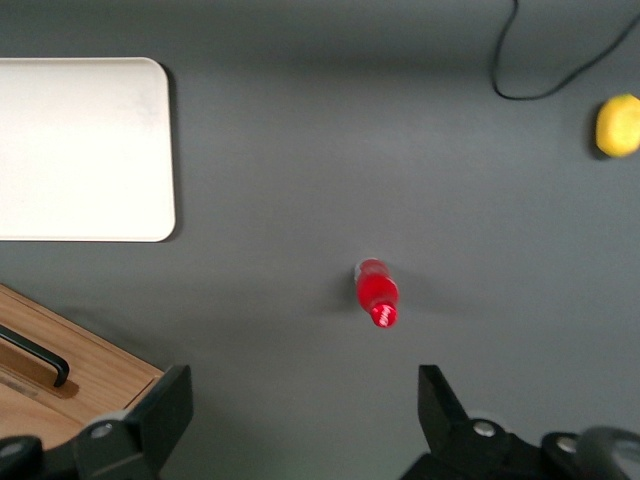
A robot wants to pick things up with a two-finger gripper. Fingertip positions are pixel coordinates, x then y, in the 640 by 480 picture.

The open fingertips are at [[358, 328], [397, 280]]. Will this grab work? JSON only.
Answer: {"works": true}

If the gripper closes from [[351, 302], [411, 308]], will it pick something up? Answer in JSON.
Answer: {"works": true}

